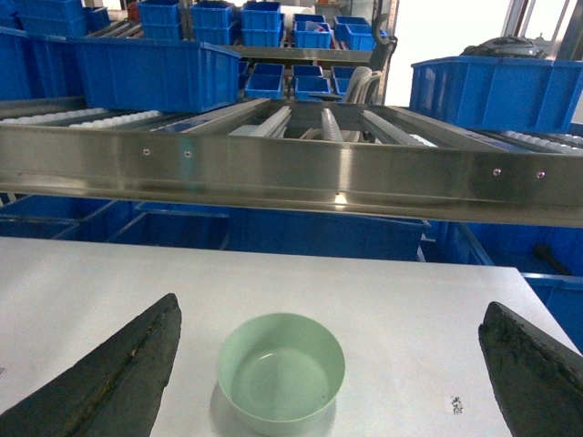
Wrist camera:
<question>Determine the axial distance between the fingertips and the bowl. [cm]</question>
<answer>18.0cm</answer>
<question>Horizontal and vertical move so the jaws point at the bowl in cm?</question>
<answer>3.0cm to the left, 25.5cm down</answer>
